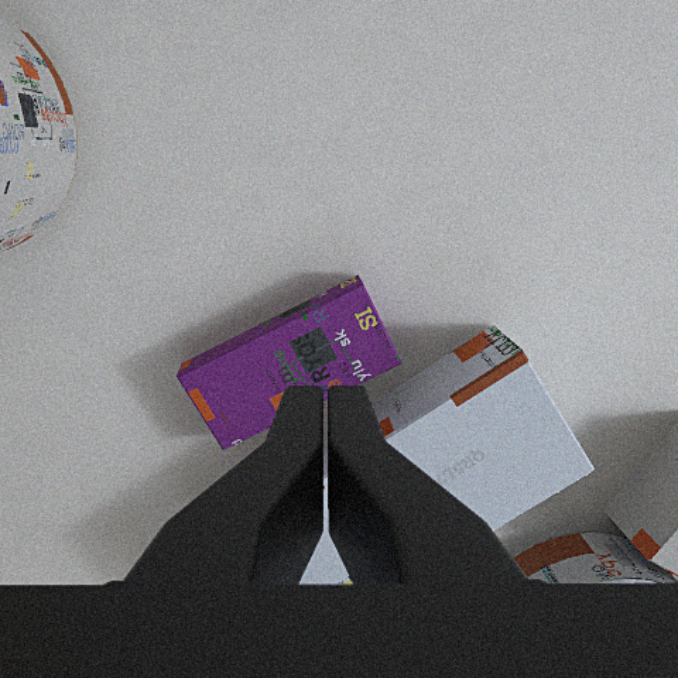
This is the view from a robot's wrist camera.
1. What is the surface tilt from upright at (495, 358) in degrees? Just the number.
1
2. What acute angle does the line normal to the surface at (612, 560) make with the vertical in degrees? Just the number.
90
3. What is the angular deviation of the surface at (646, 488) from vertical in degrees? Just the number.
0
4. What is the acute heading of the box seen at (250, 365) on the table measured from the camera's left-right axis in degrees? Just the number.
26
